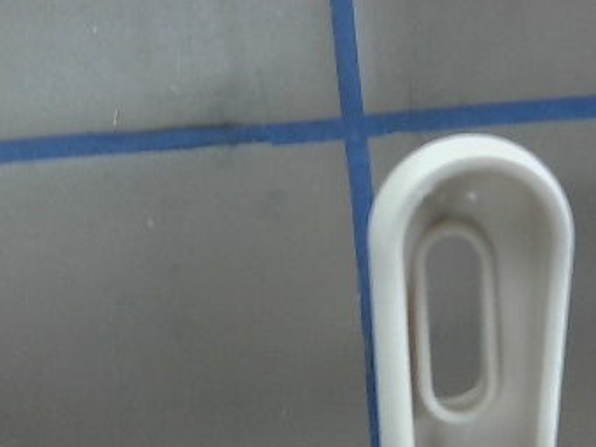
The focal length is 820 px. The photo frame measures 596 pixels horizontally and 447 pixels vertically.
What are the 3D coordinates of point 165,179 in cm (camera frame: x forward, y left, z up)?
(38.1, 5.8, 1.9)

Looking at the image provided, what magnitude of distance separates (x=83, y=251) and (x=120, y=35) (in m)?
0.097

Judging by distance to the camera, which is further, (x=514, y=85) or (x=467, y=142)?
(x=514, y=85)

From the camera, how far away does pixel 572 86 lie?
1.186 feet

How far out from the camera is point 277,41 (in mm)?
367

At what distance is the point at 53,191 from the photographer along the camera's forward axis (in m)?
0.385

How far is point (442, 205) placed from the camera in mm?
138

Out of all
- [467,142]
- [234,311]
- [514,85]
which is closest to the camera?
[467,142]

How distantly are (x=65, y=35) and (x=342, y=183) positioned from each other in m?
0.133

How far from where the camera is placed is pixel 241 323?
39.1 centimetres

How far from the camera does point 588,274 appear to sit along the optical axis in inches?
14.78

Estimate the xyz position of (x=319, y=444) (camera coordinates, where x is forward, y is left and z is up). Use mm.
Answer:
(399, -10, -109)

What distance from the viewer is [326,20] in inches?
14.35

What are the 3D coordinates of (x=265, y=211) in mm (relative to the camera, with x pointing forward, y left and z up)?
(381, 14, 5)

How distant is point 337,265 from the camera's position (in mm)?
383

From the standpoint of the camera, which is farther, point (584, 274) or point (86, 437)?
point (86, 437)

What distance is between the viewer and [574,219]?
1.219ft

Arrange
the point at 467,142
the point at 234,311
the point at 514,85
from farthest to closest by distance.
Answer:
1. the point at 234,311
2. the point at 514,85
3. the point at 467,142

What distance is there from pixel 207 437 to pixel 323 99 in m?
0.172

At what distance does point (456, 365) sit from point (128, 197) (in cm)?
17.1

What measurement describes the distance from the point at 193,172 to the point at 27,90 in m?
0.078

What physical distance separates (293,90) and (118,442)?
7.44 inches

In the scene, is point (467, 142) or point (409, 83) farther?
point (409, 83)
